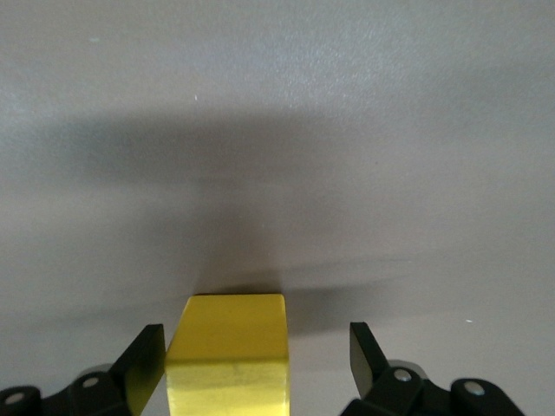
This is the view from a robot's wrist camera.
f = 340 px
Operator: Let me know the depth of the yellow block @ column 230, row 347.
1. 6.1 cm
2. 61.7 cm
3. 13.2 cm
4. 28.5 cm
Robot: 3. 13.2 cm
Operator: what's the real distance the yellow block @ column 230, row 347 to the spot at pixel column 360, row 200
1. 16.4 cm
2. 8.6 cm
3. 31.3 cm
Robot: 2. 8.6 cm
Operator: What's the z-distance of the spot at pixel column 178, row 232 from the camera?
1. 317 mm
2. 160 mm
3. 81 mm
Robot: 2. 160 mm
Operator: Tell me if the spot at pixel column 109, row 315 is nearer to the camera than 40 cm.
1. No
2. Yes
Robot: 2. Yes
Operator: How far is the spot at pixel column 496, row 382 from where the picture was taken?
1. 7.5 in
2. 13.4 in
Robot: 1. 7.5 in
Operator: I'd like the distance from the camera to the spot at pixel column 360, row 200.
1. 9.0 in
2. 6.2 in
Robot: 2. 6.2 in
